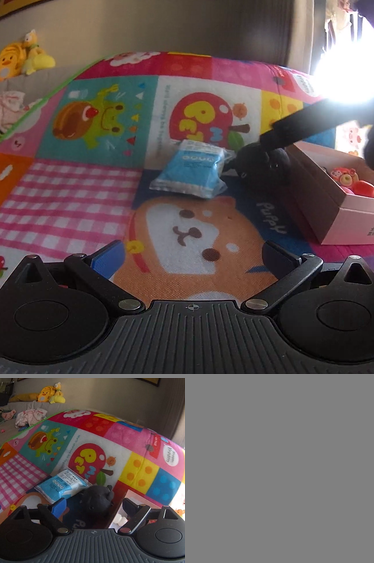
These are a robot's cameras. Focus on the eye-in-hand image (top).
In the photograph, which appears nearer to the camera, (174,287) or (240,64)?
(174,287)

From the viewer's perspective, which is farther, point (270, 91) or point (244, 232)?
point (270, 91)

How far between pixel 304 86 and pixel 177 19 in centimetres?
93.6

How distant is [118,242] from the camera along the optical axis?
5.09 inches

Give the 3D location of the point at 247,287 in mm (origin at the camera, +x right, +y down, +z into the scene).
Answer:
(49, 83, 158)

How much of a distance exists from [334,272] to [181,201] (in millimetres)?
203

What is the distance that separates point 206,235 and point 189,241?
0.063 ft

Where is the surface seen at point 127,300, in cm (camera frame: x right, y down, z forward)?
(-2.0, 3.8, 6.4)

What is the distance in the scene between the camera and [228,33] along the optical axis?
984 millimetres

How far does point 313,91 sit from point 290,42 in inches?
11.53

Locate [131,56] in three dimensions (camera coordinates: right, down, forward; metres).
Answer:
(-0.122, -0.286, 0.400)

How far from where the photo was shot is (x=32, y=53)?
2.699 feet

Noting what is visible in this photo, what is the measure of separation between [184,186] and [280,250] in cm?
15.6

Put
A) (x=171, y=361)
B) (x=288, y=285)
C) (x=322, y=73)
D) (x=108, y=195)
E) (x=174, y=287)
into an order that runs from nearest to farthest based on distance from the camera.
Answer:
(x=171, y=361) < (x=288, y=285) < (x=174, y=287) < (x=108, y=195) < (x=322, y=73)

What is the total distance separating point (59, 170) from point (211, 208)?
9.42 inches

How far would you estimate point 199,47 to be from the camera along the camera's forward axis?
1.02m

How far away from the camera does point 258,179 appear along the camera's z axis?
11.05 inches

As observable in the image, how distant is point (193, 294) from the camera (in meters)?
0.15

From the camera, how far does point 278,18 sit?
0.55 meters

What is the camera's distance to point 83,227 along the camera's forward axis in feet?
0.66

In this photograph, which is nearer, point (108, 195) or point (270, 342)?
point (270, 342)

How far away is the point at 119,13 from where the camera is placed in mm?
868

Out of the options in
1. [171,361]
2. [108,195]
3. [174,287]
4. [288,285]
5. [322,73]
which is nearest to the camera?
[171,361]
